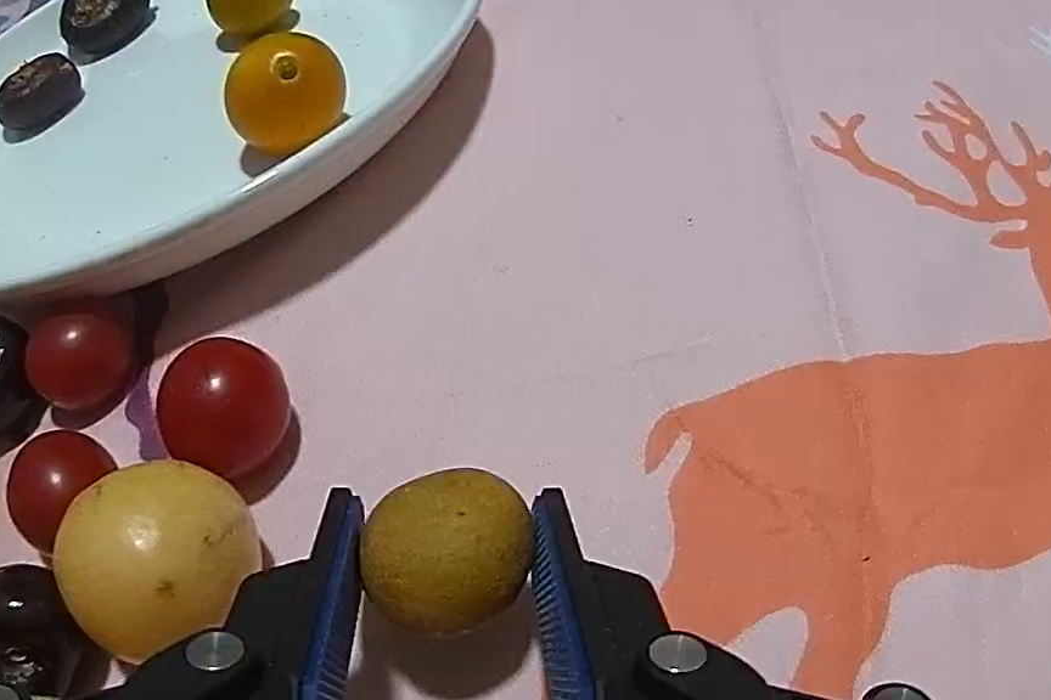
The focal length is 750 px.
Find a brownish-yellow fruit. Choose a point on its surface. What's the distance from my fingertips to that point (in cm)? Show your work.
Where the fingertips would meet: pixel (455, 529), depth ≈ 12.9 cm
Brownish-yellow fruit: pixel (447, 545), depth ≈ 11.1 cm
Ahead = object depth − fingertip depth = 11.1 − 12.9 = -1.8 cm
Right of the fingertips ≈ -0.1 cm
Down from the fingertips ≈ -0.3 cm
Straight-line distance = √(ahead² + right² + down²) = √((-1.8)² + (-0.1)² + (-0.3)²) = 1.8 cm
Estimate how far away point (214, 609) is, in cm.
12.0
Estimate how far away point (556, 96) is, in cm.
24.0
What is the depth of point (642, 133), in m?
0.220
